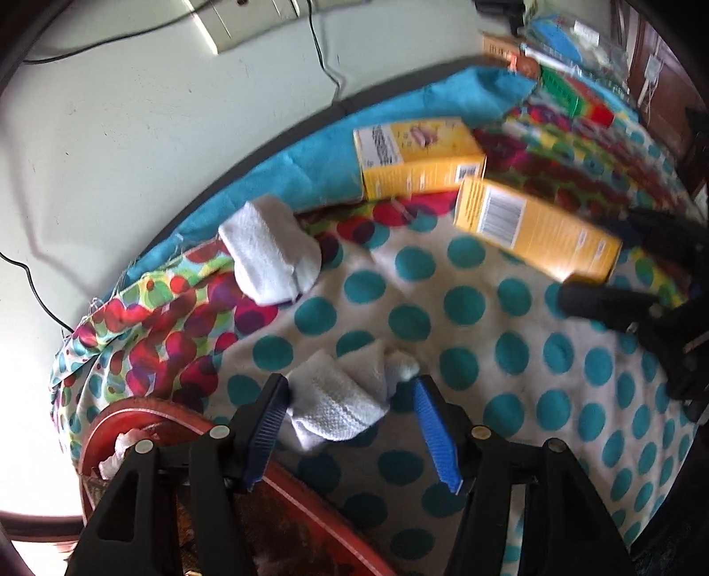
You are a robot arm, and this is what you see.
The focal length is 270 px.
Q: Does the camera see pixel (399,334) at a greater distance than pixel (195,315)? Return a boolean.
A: false
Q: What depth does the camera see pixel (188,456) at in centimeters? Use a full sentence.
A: Pixel (188,456) is at a depth of 6.4cm.
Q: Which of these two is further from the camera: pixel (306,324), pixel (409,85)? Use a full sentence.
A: Given pixel (306,324) and pixel (409,85), the farther one from the lens is pixel (409,85).
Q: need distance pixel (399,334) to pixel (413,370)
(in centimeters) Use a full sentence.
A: Measured point to point, pixel (399,334) and pixel (413,370) are 2.6cm apart.
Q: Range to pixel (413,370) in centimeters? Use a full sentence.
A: From the lens, pixel (413,370) is about 12.5cm away.
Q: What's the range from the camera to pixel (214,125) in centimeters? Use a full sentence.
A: The estimated depth of pixel (214,125) from the camera is 19.6cm.
